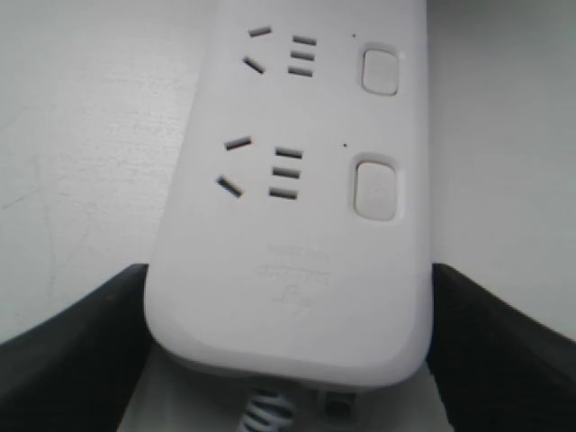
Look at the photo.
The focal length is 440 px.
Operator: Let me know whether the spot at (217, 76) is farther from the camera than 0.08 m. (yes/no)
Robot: Yes
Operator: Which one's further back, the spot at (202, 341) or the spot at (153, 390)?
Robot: The spot at (153, 390)
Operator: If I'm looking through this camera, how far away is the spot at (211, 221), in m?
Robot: 0.112 m
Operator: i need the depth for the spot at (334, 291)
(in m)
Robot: 0.107 m
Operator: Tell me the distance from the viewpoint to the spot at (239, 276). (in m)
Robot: 0.107 m
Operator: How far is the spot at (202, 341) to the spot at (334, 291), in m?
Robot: 0.033 m
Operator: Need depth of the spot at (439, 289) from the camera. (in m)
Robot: 0.109 m
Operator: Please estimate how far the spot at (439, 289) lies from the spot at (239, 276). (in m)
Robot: 0.049 m
